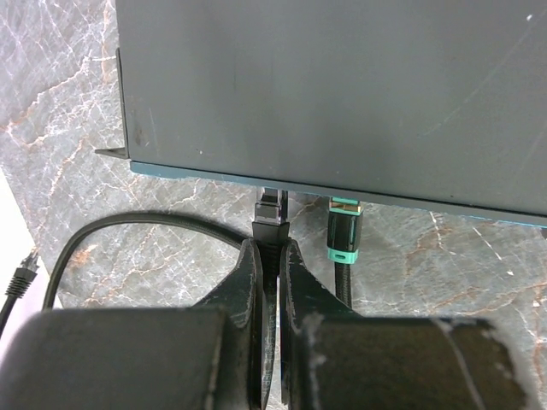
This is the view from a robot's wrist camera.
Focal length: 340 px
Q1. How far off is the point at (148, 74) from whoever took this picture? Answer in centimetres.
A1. 12

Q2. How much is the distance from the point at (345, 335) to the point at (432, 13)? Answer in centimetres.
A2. 8

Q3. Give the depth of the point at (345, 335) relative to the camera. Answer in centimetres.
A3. 3

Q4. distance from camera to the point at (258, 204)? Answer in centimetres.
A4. 13

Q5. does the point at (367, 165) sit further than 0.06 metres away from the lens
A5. yes

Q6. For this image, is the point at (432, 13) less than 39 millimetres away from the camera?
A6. no

